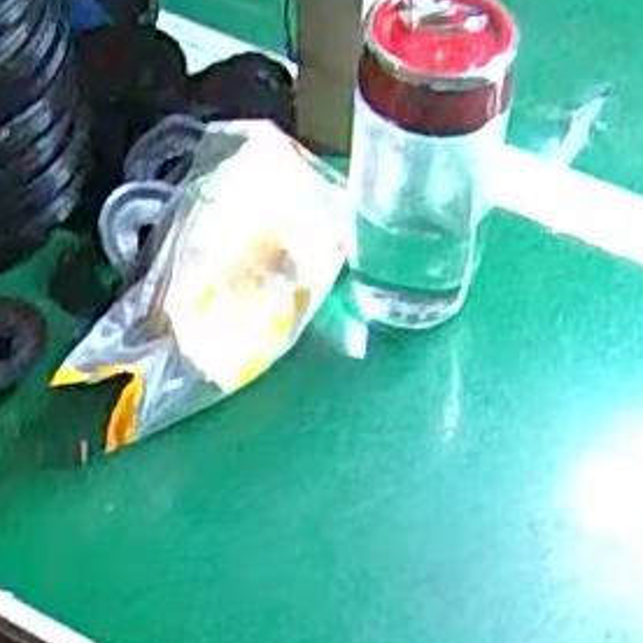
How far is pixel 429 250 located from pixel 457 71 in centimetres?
11.4

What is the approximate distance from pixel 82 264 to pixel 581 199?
0.28 meters

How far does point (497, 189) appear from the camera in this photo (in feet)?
2.34

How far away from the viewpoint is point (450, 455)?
2.056 feet

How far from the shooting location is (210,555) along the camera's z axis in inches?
23.23

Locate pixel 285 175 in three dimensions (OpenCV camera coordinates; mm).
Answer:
(-19, -76, 680)

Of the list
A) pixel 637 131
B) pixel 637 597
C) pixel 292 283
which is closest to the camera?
pixel 637 597

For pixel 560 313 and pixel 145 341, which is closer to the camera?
pixel 145 341

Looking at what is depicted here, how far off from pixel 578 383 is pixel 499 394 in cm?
4.2

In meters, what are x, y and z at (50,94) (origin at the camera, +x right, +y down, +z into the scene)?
(-0.140, -0.117, 0.676)

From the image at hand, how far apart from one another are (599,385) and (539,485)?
0.07 meters

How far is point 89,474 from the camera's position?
61.2 cm

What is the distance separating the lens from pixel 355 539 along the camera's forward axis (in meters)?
0.60

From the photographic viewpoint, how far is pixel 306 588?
1.896ft

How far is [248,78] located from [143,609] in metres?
0.35

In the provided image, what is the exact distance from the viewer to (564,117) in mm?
800

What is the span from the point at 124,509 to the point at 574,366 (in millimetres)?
234

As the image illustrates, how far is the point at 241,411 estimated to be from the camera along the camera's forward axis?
2.069 feet

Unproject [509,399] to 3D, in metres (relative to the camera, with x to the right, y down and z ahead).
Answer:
(0.093, 0.039, 0.646)

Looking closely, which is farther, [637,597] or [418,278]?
[418,278]

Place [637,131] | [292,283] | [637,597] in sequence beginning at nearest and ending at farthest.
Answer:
1. [637,597]
2. [292,283]
3. [637,131]

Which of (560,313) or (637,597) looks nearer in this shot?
(637,597)

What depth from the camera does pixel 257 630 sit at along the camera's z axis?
1.853ft
